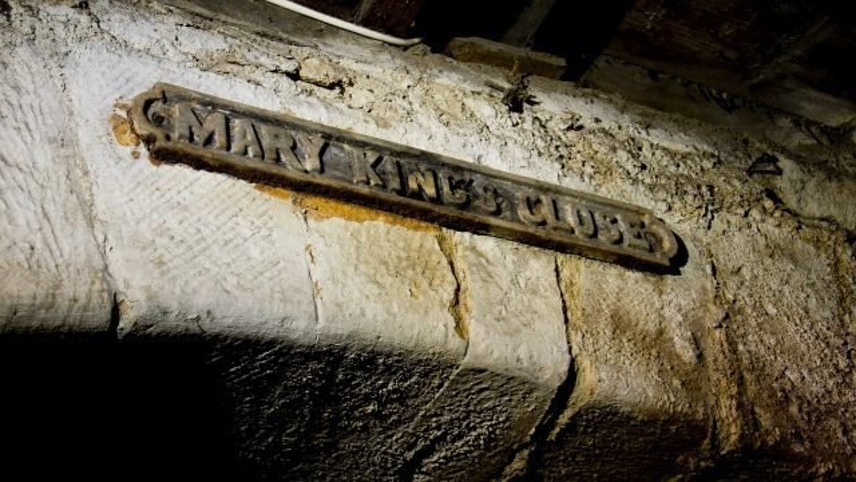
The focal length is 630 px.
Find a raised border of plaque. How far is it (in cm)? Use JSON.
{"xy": [393, 180], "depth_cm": 83.5}
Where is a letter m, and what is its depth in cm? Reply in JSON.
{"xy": [199, 129], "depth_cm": 76.7}
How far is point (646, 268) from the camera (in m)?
0.923
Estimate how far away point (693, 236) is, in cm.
100.8
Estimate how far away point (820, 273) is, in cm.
104.7
